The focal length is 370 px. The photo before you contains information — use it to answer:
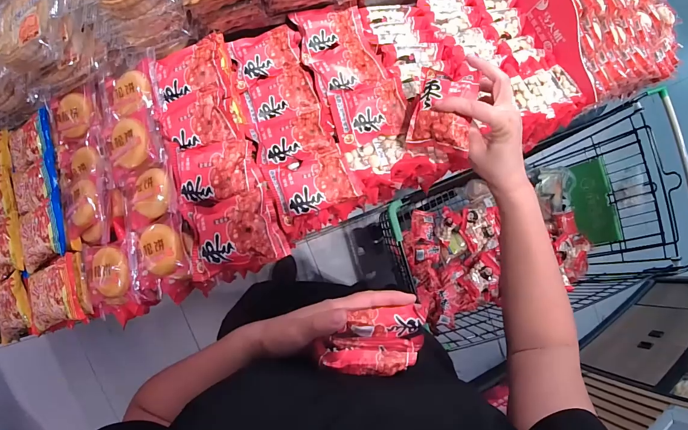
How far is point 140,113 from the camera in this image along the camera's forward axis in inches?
13.96

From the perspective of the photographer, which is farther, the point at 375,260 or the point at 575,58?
the point at 375,260

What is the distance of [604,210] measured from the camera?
90.4 cm

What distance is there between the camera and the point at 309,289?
1519 mm

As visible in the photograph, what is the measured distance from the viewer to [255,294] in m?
1.526

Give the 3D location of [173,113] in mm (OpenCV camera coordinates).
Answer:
(-196, -108, 376)

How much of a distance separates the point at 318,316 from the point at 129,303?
244 mm

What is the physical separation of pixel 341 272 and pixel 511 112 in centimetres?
120.0

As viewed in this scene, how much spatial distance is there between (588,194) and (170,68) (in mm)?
1110

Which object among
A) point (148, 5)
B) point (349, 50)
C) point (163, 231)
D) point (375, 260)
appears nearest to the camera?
point (148, 5)

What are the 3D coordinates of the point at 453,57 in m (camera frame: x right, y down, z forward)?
(0.157, -0.229, 0.489)

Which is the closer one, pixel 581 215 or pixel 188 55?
pixel 188 55

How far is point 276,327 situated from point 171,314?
4.276 ft

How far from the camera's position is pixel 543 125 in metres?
0.493

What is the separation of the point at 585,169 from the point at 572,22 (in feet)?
2.106

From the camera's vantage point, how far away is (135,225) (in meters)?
0.378

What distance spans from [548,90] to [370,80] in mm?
286

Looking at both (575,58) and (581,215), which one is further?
(581,215)

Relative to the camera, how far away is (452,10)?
1.653 feet

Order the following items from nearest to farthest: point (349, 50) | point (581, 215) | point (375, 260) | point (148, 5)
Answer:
point (148, 5), point (349, 50), point (581, 215), point (375, 260)

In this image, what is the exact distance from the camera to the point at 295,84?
0.447 metres

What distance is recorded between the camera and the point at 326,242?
4.828 ft

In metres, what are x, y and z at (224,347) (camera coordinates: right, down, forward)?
(-0.125, 0.137, 0.352)
